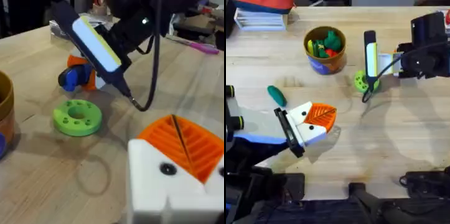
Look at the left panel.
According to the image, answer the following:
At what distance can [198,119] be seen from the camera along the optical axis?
486mm

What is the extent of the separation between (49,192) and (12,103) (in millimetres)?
129

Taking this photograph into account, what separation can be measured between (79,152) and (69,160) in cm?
2.2

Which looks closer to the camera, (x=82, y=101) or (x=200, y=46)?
(x=82, y=101)

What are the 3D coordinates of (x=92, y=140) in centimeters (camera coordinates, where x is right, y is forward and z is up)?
(-3.4, 38.9, -5.0)

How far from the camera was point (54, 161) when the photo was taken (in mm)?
344

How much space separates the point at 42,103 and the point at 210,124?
1.147 feet

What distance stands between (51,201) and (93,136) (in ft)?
0.446

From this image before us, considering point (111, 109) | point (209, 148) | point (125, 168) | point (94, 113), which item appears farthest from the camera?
point (111, 109)

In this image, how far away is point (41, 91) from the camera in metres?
0.486

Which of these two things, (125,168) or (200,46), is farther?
(200,46)

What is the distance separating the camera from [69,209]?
288 mm

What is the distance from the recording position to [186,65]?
2.316 ft

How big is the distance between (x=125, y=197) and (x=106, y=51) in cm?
20.0

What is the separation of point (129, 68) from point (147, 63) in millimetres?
77

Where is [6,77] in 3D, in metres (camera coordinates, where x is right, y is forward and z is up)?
(-0.154, 0.336, 0.050)

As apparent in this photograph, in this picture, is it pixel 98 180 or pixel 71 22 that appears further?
pixel 98 180

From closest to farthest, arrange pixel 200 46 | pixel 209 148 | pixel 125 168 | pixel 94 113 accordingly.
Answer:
pixel 209 148 → pixel 125 168 → pixel 94 113 → pixel 200 46

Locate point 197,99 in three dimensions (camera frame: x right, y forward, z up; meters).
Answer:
(0.208, 0.551, 0.030)

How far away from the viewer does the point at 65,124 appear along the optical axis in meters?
0.386

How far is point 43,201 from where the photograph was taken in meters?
0.291

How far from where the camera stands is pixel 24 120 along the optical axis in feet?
1.333

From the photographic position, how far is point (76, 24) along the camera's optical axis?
0.951 feet
